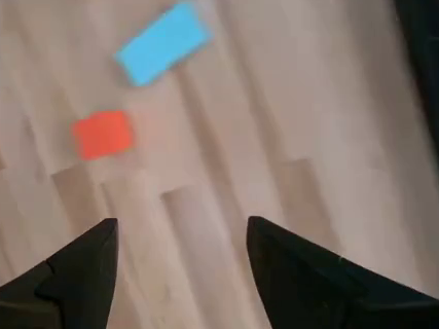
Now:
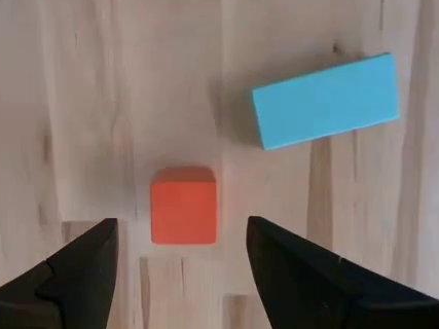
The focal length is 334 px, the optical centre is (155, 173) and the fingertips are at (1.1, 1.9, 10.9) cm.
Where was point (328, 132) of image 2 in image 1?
[170, 59]
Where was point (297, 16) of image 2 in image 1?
[135, 0]
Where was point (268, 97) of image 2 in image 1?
[131, 52]
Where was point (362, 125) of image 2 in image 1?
[189, 48]
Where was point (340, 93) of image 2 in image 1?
[166, 34]
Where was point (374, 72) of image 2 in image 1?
[181, 14]
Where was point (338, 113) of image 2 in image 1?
[171, 46]
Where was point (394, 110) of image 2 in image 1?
[202, 32]
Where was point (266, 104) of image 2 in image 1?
[131, 57]
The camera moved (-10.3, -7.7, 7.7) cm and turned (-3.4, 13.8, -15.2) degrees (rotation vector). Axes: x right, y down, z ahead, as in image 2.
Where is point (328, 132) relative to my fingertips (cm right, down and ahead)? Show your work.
In image 1: (170, 59)
Lens distortion: small
Corrected for the turn = (170, 59) rotated by (3.4, -13.8, 15.2) degrees = (122, 33)
Parallax in x = 122 − 328 = -206 px
Pixels from centre = 122 − 155 = -33 px
Depth = (focal length × move right − pixels from centre × move ahead) / parallax = (334 × (-10.3) − (-33) × 7.7) / (-206) = (-3440.2 − (-254.1)) / (-206) = -3186.1 / (-206) = 15.5 cm
Right of the camera = (x − centre x) × depth / focal length = (328 − 155) × 15.5 / 334 = 8.0 cm
Down from the camera = (y − centre y) × depth / focal length = (132 − 173) × 15.5 / 334 = -1.9 cm
From the fingertips = (right, down, depth) − fingertips = (8.0, -1.9, 15.5) − (1.1, 1.9, 10.9) = (6.9, -3.8, 4.6) cm
Is that point where the fingertips would close? no
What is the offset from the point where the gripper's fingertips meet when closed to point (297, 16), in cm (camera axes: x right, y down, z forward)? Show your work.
In image 1: (135, 0)
Lens distortion: small
Corrected for the turn = (135, 0) rotated by (3.4, -13.8, 15.2) degrees = (103, -41)
Parallax in x = 103 − 297 = -194 px
Pixels from centre = 103 − 155 = -52 px
Depth = (focal length × move right − pixels from centre × move ahead) / parallax = (334 × (-10.3) − (-52) × 7.7) / (-194) = (-3440.2 − (-400.4)) / (-194) = -3039.8 / (-194) = 15.7 cm
Right of the camera = (x − centre x) × depth / focal length = (297 − 155) × 15.7 / 334 = 6.7 cm
Down from the camera = (y − centre y) × depth / focal length = (16 − 173) × 15.7 / 334 = -7.4 cm
From the fingertips = (right, down, depth) − fingertips = (6.7, -7.4, 15.7) − (1.1, 1.9, 10.9) = (5.6, -9.3, 4.8) cm
Is that point where the fingertips would close? no
